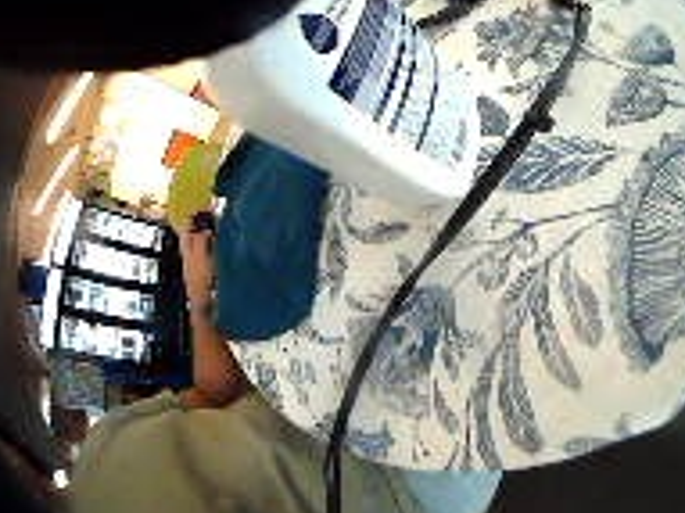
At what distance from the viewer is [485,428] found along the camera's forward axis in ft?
0.37

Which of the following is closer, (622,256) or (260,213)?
(622,256)

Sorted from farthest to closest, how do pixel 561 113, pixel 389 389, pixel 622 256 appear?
pixel 389 389 → pixel 561 113 → pixel 622 256

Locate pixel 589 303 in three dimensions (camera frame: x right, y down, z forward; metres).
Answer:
(0.104, 0.024, 0.086)

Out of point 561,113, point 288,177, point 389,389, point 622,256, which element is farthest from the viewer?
point 288,177

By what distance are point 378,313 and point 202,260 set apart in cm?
35.5

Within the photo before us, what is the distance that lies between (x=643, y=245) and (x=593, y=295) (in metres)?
0.03

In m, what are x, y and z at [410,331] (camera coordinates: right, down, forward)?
(0.039, 0.046, 0.156)

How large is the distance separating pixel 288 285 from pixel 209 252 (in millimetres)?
258

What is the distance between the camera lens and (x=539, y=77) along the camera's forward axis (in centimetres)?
11.0

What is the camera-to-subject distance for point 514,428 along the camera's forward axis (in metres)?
0.10

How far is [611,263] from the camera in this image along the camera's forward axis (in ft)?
0.26

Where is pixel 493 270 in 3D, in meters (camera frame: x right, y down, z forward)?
(0.075, 0.009, 0.123)

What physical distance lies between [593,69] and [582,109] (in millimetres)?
30

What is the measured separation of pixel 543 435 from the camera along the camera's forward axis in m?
0.09

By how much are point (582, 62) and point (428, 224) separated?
13.9 cm

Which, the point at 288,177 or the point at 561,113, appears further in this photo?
the point at 288,177

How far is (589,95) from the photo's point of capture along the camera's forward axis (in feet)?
0.29

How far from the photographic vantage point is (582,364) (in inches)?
3.30

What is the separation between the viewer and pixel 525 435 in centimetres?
9.7

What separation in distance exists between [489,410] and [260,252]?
0.23 meters

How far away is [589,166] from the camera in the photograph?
0.292 feet
